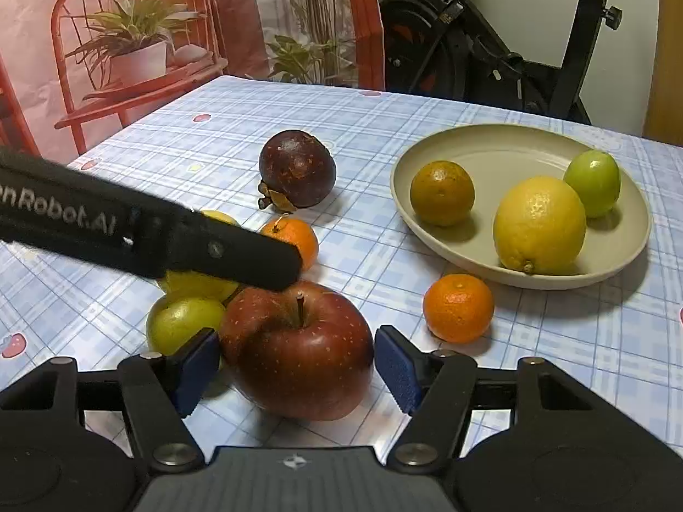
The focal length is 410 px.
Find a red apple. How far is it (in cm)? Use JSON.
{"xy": [299, 347], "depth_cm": 12.5}
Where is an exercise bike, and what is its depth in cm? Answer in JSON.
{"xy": [442, 47], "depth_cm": 106.3}
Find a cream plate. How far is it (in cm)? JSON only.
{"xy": [500, 156], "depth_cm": 31.6}
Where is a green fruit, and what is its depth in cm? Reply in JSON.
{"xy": [592, 173], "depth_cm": 21.9}
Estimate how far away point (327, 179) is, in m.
0.287
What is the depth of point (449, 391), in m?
0.077
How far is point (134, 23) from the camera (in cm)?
81.8
